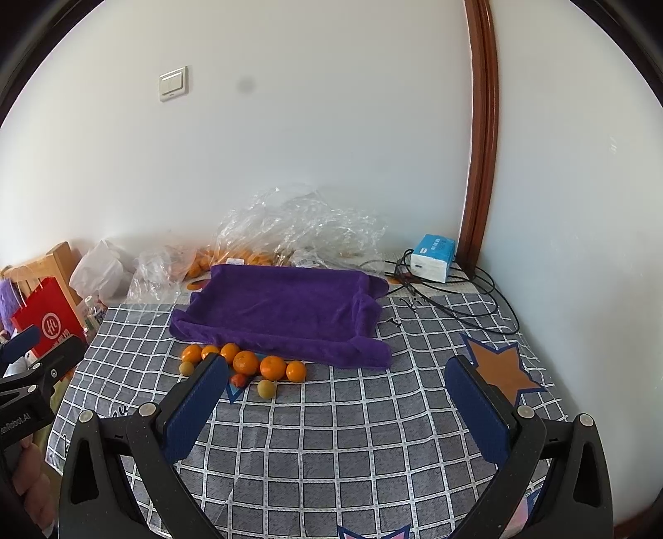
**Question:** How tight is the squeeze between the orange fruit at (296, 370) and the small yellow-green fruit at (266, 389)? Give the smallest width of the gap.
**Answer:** 24mm

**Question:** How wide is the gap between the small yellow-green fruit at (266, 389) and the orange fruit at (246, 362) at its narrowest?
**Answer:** 28mm

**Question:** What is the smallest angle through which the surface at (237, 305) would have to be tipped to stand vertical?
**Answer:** 87°

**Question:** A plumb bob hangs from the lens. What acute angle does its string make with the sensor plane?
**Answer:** 32°

